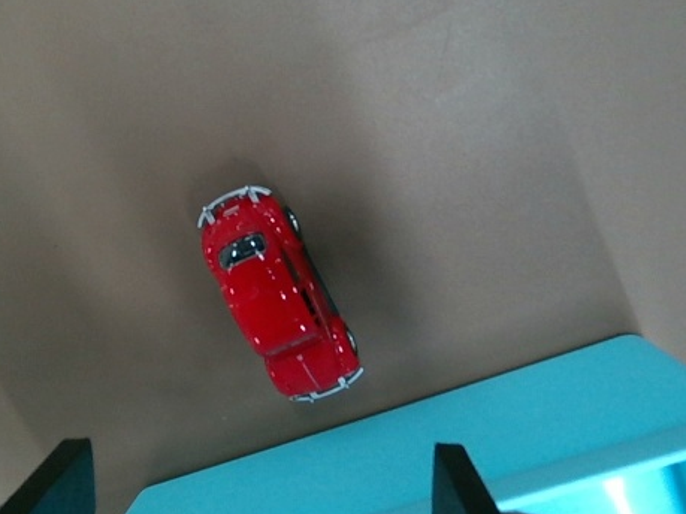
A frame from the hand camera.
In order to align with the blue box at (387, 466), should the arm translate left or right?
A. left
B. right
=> B
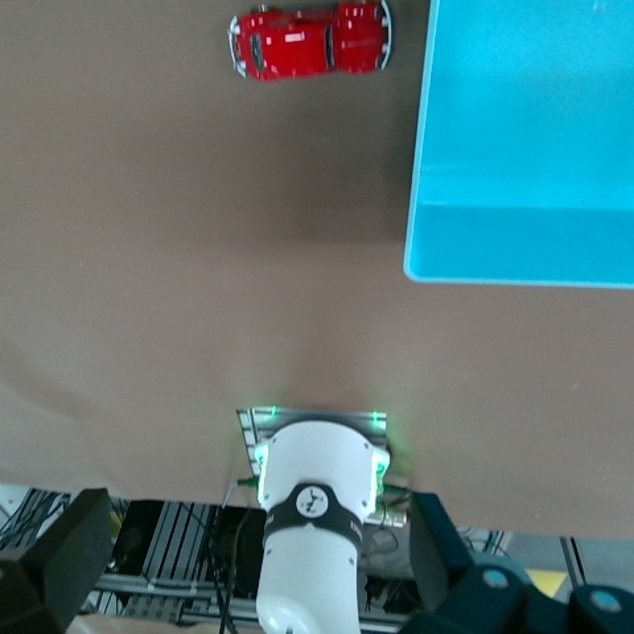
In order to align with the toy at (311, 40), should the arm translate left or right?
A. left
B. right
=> B
